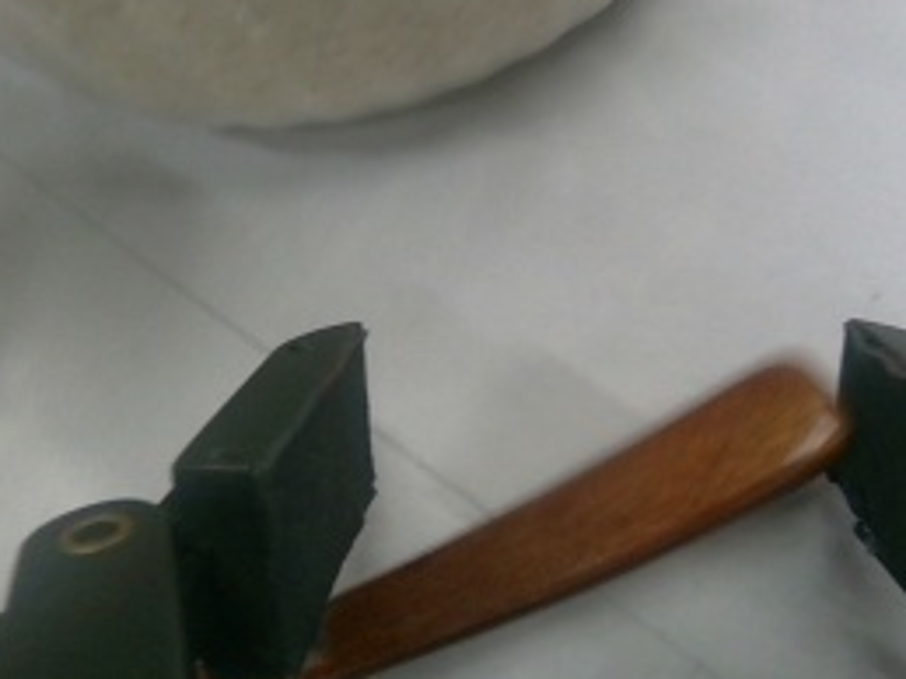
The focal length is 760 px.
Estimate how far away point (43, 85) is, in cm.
17.2
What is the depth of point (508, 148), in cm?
14.1
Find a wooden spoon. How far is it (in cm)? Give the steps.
Position in the image: (743, 449)
Edges: (497, 518), (539, 602)
Size in pixels = √((539 - 497)² + (602 - 518)²) = 94 px
Actual size ≈ 1.3 cm
Distance from the camera = focal length × actual size / size in pixels = 760 × 1.3 / 94 = 10.5 cm
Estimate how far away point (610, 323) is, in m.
0.12
